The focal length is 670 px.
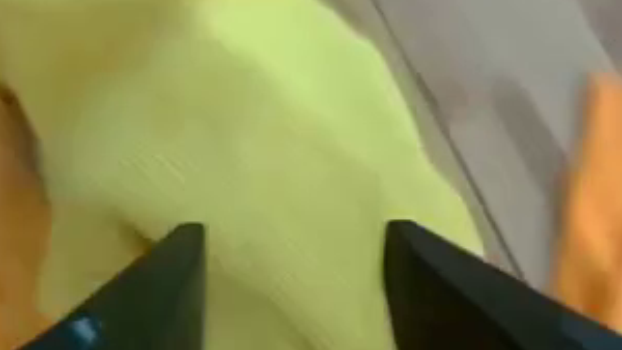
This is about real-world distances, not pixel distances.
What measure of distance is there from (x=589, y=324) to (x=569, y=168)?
270mm

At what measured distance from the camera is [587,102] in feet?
1.092

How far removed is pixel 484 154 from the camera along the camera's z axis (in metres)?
0.329

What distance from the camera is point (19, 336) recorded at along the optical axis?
27.5 centimetres

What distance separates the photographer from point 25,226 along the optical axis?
280 mm

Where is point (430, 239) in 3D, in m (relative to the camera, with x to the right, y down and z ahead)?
(0.017, 0.009, 0.100)

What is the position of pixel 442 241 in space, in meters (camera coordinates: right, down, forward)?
(0.018, 0.009, 0.099)

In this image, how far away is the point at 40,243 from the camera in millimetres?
280

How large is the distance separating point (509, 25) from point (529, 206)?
87 millimetres

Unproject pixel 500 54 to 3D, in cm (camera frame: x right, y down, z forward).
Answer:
(9.1, -5.8, 33.4)

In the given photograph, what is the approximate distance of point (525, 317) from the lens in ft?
0.247

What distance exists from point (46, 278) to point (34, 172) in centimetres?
6.8

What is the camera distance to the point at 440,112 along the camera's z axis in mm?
330

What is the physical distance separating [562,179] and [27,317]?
0.248 metres

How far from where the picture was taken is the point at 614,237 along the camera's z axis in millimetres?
323

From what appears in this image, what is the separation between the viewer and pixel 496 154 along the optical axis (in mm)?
329

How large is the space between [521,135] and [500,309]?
267 mm

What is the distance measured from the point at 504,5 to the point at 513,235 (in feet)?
0.365
